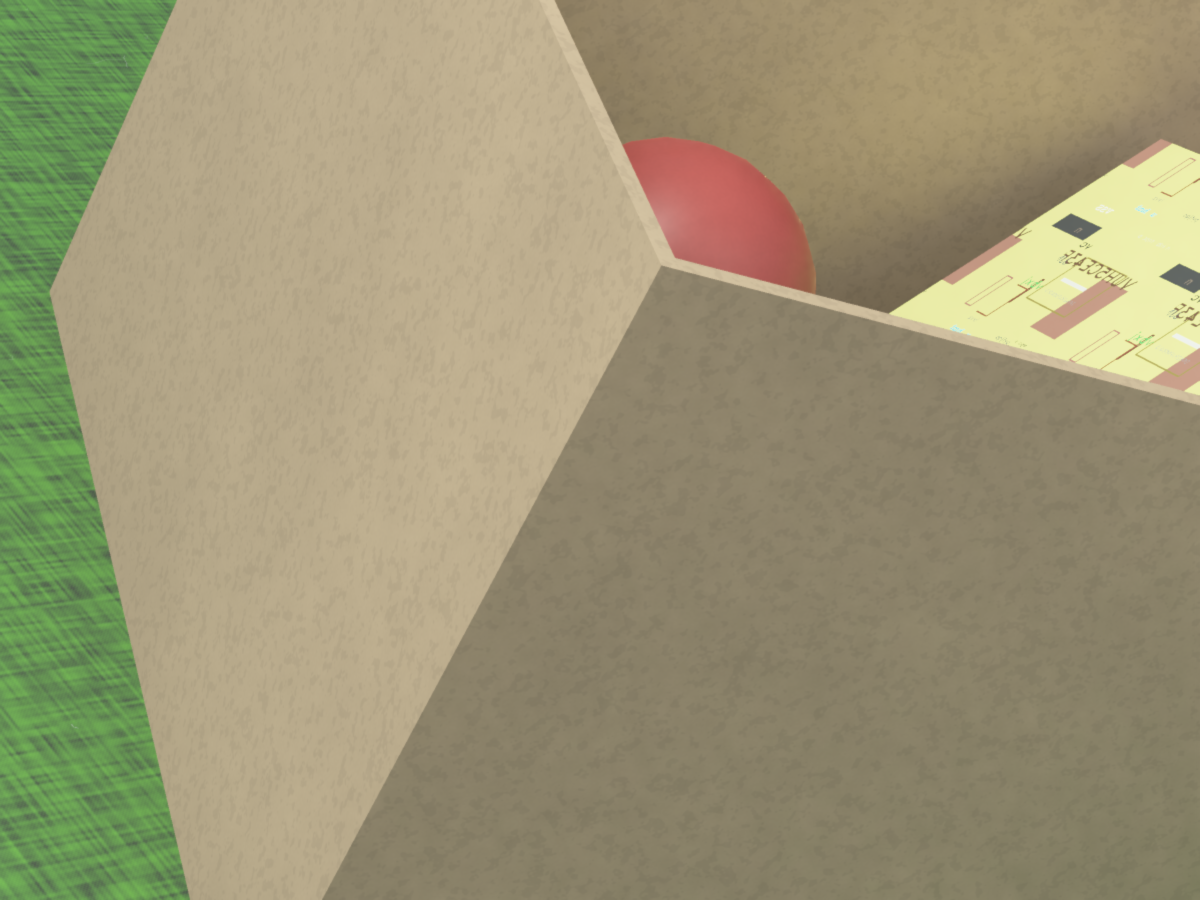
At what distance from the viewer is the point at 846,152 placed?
1059 millimetres

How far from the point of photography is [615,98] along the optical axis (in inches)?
40.47

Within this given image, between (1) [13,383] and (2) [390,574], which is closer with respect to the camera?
(2) [390,574]

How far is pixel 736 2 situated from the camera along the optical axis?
1.018 meters

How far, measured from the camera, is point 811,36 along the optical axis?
3.385 feet

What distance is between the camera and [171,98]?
96.6 centimetres

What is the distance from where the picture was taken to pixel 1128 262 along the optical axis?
3.316 feet

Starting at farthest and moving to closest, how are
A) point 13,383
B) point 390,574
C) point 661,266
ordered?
1. point 13,383
2. point 390,574
3. point 661,266

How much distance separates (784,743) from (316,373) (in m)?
0.143

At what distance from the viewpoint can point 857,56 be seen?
3.411 feet

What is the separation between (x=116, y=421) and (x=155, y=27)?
26.8 cm

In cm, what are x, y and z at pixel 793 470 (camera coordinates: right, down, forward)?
(3.9, 0.4, 73.2)

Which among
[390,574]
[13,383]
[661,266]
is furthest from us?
[13,383]

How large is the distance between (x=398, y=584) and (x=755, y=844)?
0.323ft

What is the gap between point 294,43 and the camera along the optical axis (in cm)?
89.2

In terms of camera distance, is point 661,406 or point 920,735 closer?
point 661,406

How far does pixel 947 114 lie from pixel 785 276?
0.769 ft

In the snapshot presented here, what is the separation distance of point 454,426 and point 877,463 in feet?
0.296

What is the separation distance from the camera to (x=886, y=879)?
811mm

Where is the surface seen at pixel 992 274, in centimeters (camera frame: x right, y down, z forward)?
(11.2, -5.0, 104.4)

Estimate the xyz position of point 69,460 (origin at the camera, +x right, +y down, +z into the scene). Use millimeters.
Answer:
(-139, 3, 961)

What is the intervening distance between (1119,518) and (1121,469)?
13 mm
